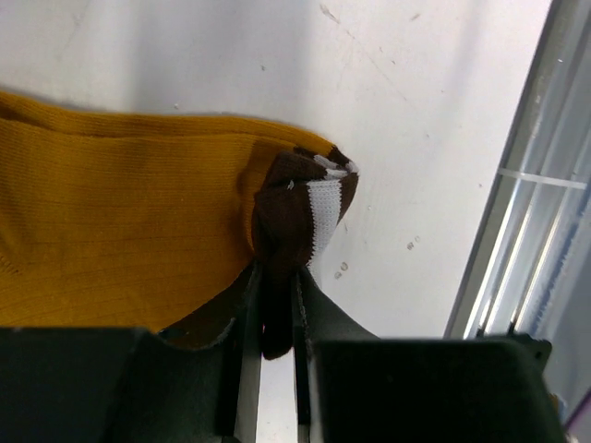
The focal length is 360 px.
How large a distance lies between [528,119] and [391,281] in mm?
113

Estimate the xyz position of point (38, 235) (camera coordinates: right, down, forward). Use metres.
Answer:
(-0.081, 0.004, 0.114)

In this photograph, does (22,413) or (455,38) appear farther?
(455,38)

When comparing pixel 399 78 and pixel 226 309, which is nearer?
pixel 226 309

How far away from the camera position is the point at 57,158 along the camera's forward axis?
0.110 meters

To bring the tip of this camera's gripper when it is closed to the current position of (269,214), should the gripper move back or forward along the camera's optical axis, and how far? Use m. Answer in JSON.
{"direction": "back", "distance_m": 0.027}

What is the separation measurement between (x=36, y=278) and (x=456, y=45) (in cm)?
19.0

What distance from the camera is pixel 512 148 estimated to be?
193mm

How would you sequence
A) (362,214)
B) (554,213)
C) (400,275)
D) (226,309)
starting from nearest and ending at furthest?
1. (226,309)
2. (362,214)
3. (400,275)
4. (554,213)

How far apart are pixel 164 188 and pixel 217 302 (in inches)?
2.00

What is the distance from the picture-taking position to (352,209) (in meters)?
0.165

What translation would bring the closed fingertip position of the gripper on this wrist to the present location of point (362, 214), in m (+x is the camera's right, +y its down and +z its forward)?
(0.038, -0.022, 0.019)

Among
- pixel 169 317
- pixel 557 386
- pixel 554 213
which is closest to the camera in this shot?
pixel 169 317

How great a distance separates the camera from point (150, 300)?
0.446 feet

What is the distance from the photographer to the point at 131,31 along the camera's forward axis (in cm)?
11.3

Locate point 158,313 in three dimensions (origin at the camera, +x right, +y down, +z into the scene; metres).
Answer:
(-0.053, 0.035, 0.139)

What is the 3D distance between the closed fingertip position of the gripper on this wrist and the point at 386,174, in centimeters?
6.5

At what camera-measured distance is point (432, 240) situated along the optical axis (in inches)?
7.52

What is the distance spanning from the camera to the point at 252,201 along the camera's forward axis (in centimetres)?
13.9

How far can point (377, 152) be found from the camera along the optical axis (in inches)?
6.35

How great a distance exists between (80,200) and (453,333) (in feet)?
0.695

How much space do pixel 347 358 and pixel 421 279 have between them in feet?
0.580

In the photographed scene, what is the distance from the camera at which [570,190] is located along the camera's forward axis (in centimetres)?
21.8

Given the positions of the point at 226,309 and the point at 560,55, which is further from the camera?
the point at 560,55

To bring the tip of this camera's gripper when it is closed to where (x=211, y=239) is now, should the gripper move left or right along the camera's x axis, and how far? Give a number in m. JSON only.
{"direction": "left", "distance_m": 0.026}

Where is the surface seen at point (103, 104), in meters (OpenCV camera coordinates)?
(-0.062, -0.039, 0.116)

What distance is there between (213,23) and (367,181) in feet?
0.289
